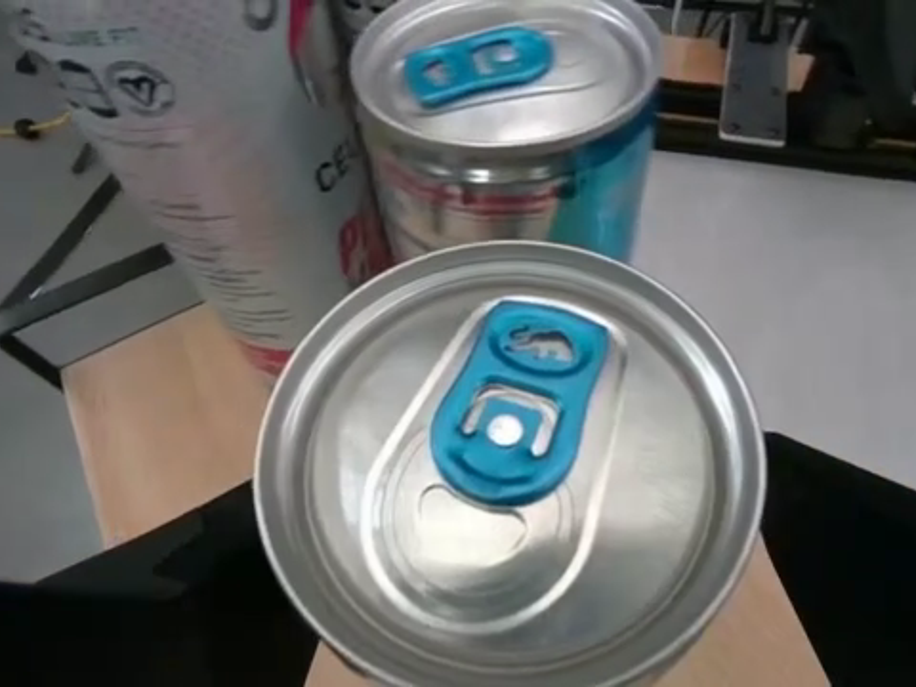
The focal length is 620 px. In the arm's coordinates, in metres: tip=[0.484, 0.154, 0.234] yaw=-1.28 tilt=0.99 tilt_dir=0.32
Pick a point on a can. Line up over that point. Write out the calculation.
Can: at (508, 476)
Where the gripper would land: (551, 457)
Error right in the image ≈ -0.007 m
Error up in the image ≈ -0.017 m
Image right, in the arm's axes = (cos(yaw), sin(yaw)) = (cos(-1.28), sin(-1.28)) = (0.287, -0.958)
Image up, in the arm's axes = (-sin(yaw), cos(yaw)) = (0.958, 0.287)
Move = error right * image right + error up * image up = -0.007 * (0.287, -0.958) + (-0.017) * (0.958, 0.287) = (-0.018, 0.002) m
Goal = tip + move = (0.484, 0.154) + (-0.018, 0.002) = (0.466, 0.156) m
Distance to move = sqrt((-0.018)^2 + 0.002^2) = 0.018 m
Lined up before moving (within 0.02 m)? 0.018 < 0.02, so yes
